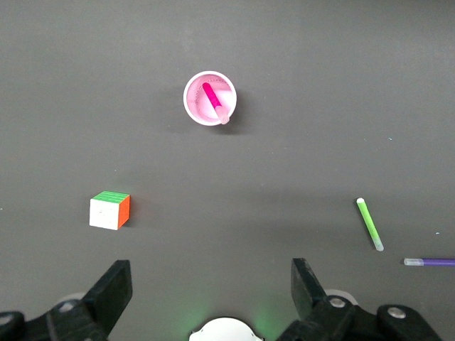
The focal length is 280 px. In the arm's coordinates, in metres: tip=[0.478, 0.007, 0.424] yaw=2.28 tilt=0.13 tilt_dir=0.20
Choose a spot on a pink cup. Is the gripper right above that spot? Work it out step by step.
Pink cup: at (201, 108)
Where the gripper would land: (238, 161)
Gap right in the image ≈ -0.073 m
Gap up in the image ≈ 0.111 m
Image right, in the arm's axes = (cos(yaw), sin(yaw)) = (cos(2.28), sin(2.28)) = (-0.651, 0.759)
Image up, in the arm's axes = (-sin(yaw), cos(yaw)) = (-0.759, -0.651)
Move = gap right · image right + gap up · image up = -0.073 · (-0.651, 0.759) + 0.111 · (-0.759, -0.651) = (-0.037, -0.128) m
Goal = tip + move = (0.478, 0.007) + (-0.037, -0.128) = (0.441, -0.121) m
Length of the move = √((-0.037)² + (-0.128)²) = 0.133 m
Lined up (within 0.02 m)? 0.133 ≥ 0.02, so no
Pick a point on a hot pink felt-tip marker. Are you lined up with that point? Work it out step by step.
Hot pink felt-tip marker: at (220, 110)
Where the gripper would land: (238, 161)
Gap right in the image ≈ -0.025 m
Gap up in the image ≈ 0.104 m
Image right, in the arm's axes = (cos(yaw), sin(yaw)) = (cos(2.28), sin(2.28)) = (-0.651, 0.759)
Image up, in the arm's axes = (-sin(yaw), cos(yaw)) = (-0.759, -0.651)
Move = gap right · image right + gap up · image up = -0.025 · (-0.651, 0.759) + 0.104 · (-0.759, -0.651) = (-0.063, -0.087) m
Goal = tip + move = (0.478, 0.007) + (-0.063, -0.087) = (0.415, -0.080) m
Length of the move = √((-0.063)² + (-0.087)²) = 0.107 m
Lined up (within 0.02 m)? 0.107 ≥ 0.02, so no
